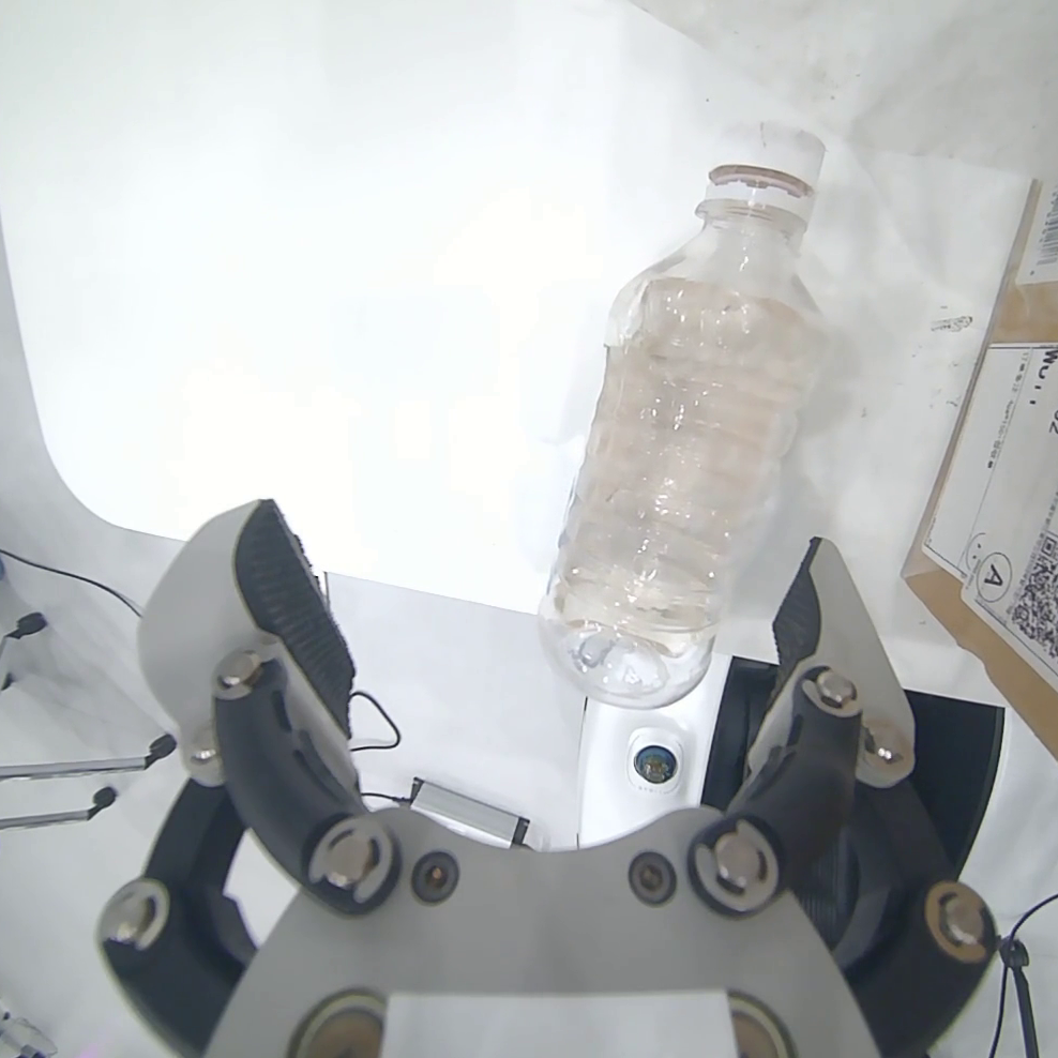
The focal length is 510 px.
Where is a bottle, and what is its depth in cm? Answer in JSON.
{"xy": [713, 348], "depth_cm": 14.0}
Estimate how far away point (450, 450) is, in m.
0.228
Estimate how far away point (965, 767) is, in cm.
53.7
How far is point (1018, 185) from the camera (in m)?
0.153
